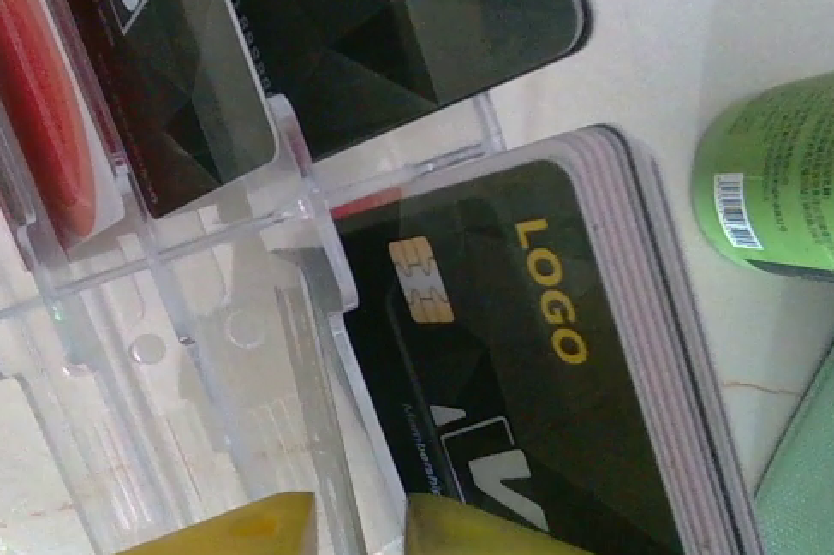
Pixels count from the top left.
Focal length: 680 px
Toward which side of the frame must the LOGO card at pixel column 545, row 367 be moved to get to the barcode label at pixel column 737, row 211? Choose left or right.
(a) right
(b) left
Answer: a
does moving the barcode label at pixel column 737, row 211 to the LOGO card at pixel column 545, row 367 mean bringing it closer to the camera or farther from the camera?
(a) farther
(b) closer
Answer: b
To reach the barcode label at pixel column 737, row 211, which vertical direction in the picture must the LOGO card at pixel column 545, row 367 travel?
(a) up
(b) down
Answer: a
